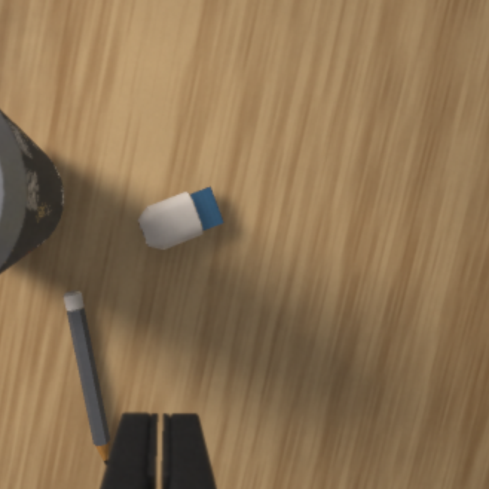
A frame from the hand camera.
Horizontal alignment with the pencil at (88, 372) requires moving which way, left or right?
Left.
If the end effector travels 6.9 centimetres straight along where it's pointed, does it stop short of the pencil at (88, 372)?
Yes.
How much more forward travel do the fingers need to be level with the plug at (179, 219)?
15.3 centimetres.
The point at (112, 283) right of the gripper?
No.
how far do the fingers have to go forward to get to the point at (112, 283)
15.8 centimetres.
